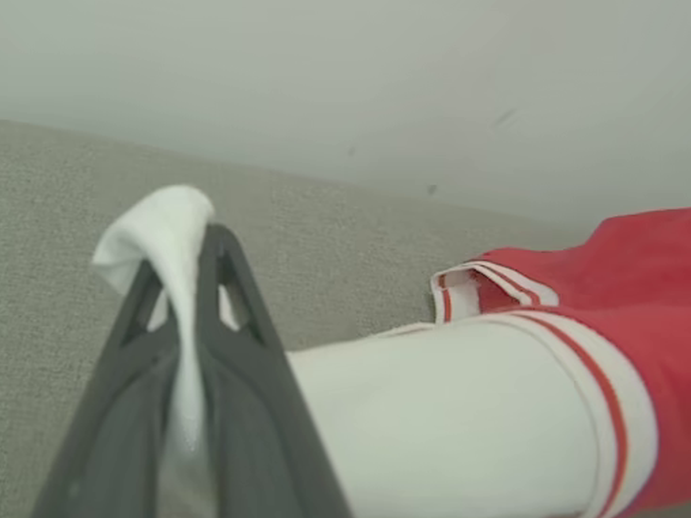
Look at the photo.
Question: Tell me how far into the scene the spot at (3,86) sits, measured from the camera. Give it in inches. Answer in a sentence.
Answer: The estimated depth of the spot at (3,86) from the camera is 20.0 inches.

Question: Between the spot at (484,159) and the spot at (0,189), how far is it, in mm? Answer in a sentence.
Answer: The spot at (484,159) lies at a distance from the spot at (0,189) of about 438 millimetres.

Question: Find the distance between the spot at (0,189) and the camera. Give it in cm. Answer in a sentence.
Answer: Seen from the camera, the spot at (0,189) lies at a depth of 32.2 centimetres.

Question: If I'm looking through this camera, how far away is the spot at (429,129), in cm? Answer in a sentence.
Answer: Along the camera's viewing axis, the spot at (429,129) is 60.4 centimetres out.

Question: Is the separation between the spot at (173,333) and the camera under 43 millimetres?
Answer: No

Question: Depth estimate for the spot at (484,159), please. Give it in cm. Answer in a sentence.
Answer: The distance between the lens and the spot at (484,159) is 63.6 centimetres.

